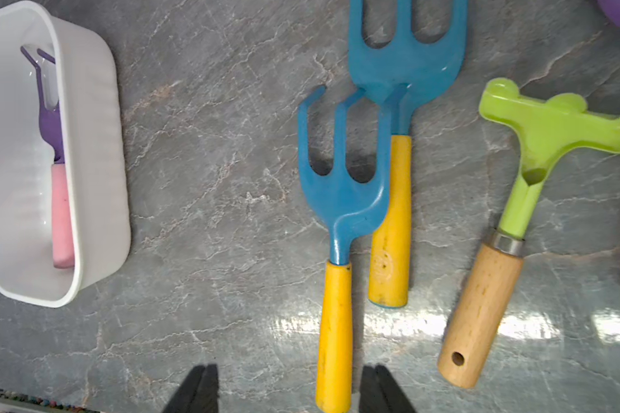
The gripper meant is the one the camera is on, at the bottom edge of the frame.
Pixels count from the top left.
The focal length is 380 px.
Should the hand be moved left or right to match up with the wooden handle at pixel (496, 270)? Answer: That's right.
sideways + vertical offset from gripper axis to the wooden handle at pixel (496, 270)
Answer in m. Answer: Go 0.116 metres right and 0.048 metres down.
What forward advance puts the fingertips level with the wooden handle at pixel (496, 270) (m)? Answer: Looks like 0.103 metres.
